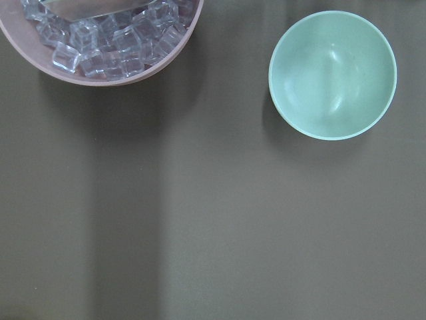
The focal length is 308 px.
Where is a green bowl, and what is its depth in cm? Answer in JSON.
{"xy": [331, 74], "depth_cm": 37.5}
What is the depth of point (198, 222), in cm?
38.4
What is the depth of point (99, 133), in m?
0.38
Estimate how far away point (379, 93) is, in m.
0.34
